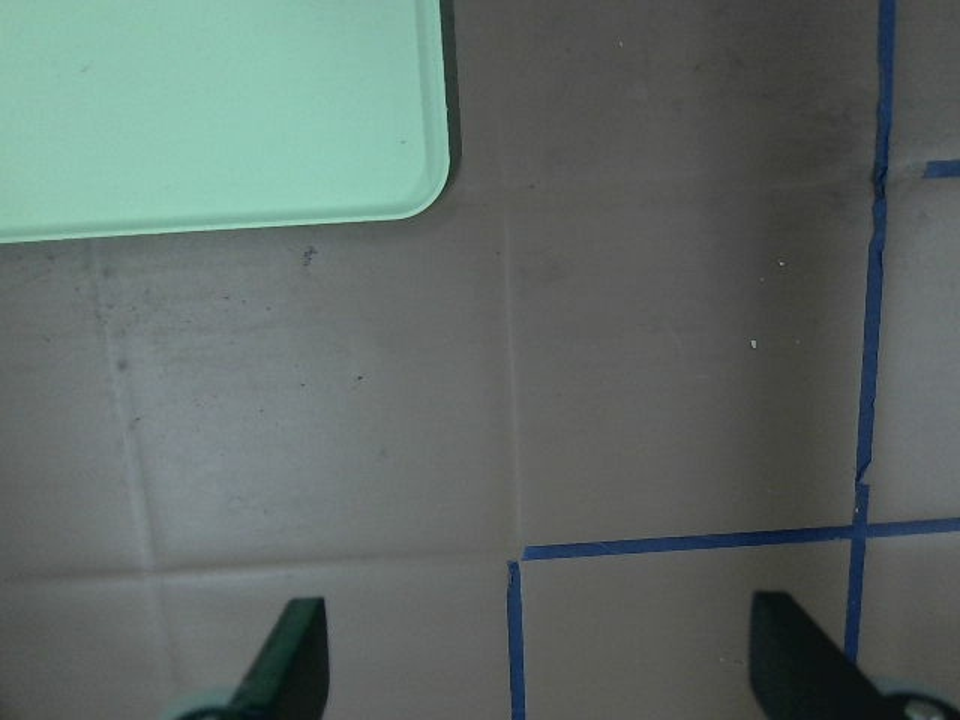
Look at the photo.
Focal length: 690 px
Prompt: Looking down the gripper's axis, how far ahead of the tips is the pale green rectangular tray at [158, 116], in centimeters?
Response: About 26.5cm

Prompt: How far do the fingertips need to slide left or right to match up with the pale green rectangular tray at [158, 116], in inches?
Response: 8.1in left

